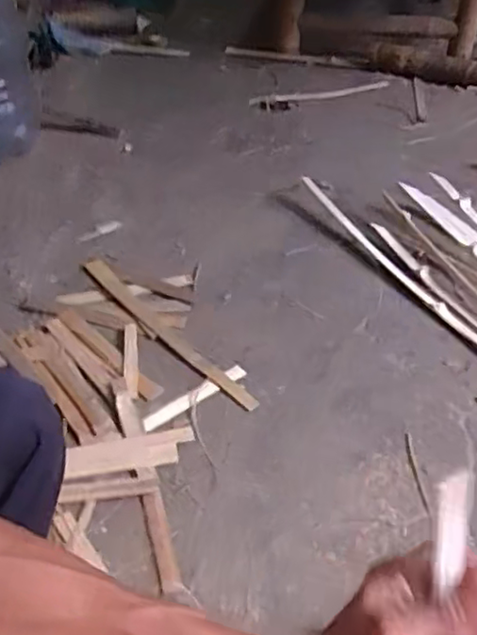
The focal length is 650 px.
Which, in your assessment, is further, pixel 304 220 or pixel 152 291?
pixel 304 220

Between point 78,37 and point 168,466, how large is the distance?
171.9 centimetres

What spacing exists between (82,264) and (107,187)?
291mm

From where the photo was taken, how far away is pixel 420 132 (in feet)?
5.307

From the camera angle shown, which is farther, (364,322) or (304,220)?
(304,220)

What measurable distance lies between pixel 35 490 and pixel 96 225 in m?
0.879

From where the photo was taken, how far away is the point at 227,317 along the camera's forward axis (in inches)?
40.84

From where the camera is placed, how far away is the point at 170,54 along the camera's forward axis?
1.979 meters

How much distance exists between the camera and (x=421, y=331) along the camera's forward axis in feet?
3.314

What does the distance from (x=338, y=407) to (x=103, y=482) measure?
1.053 ft

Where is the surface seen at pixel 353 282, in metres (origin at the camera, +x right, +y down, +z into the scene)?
(0.192, -0.060, 1.104)

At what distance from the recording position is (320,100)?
1.772m

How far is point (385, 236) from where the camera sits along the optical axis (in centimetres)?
118.5

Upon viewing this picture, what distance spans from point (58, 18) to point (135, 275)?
1.319 m

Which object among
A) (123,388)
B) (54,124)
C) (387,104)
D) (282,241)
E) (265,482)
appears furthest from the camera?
(387,104)

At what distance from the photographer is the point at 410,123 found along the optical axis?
5.369 ft

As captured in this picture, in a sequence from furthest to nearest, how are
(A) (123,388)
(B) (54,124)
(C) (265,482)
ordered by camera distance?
(B) (54,124) > (A) (123,388) > (C) (265,482)

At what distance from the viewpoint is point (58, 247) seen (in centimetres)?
116.2

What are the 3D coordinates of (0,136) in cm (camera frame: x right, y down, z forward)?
(-55.3, -42.1, 146.1)

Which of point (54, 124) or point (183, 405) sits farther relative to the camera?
point (54, 124)

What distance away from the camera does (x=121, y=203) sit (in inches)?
49.96

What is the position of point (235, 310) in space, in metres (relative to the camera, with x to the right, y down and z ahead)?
(-0.006, -0.012, 1.060)

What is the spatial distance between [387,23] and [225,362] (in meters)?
1.516
